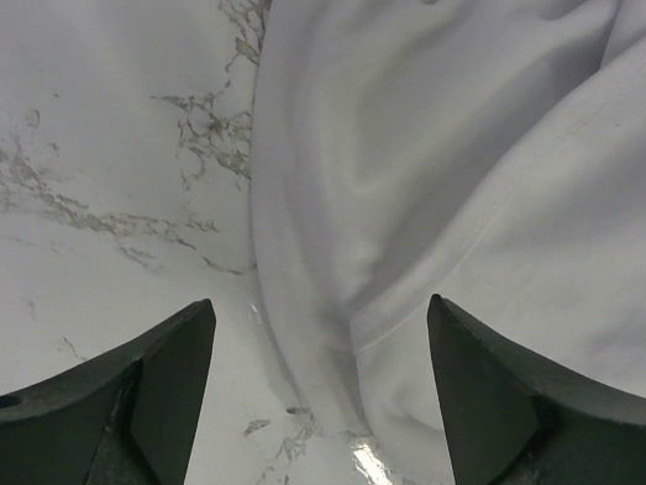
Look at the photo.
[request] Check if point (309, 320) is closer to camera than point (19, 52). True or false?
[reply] False.
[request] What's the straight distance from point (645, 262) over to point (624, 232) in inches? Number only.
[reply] 0.6
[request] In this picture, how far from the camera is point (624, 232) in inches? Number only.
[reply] 7.3
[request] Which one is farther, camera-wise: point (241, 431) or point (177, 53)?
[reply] point (241, 431)
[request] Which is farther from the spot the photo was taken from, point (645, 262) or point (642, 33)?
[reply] point (645, 262)
